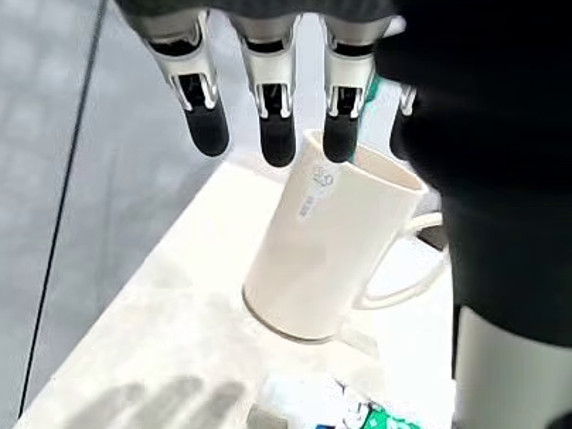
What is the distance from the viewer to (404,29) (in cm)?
6.5

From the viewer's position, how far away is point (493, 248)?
0.07 metres

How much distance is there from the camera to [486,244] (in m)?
0.07

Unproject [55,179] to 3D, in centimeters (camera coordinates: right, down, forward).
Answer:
(-31.7, -4.7, 65.5)

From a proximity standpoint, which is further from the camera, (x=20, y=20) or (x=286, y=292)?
(x=20, y=20)

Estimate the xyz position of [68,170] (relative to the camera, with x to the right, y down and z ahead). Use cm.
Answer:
(-29.8, -5.9, 65.1)

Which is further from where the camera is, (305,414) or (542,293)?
(305,414)

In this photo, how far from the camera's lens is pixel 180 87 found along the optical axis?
145 millimetres

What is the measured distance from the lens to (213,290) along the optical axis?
11.52 inches

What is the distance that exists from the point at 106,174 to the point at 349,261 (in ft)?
1.57

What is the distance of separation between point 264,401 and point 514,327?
16.5cm

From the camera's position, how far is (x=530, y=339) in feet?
0.24

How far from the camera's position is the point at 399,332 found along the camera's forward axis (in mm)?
329

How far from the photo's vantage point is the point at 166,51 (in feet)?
0.41

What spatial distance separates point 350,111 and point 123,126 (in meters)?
0.53

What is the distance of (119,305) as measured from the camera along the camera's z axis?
0.853 feet

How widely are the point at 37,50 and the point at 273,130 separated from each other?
0.55 m

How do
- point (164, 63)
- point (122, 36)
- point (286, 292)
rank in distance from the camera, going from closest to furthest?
point (164, 63) < point (286, 292) < point (122, 36)

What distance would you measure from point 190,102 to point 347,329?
0.682ft

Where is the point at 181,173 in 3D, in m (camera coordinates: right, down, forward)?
(-0.145, -0.056, 0.642)

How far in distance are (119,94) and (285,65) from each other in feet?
1.71

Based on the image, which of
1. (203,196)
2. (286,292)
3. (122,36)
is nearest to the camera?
(286,292)

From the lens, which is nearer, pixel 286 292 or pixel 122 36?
pixel 286 292
